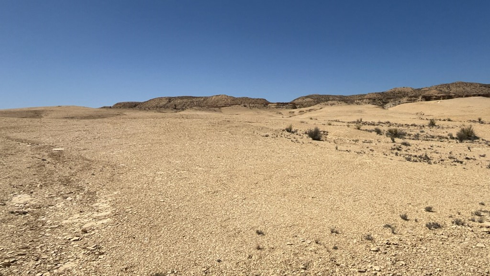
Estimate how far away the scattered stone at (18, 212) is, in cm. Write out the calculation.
Edges: (9, 212), (28, 212)
True size ≈ 40.1 cm
Size in pixels = 28 - 9 = 19 px
Focal length ≈ 280 px
Depth = focal length × true size / size in pixels = 280 × 40.1 / 19 = 590.9 cm
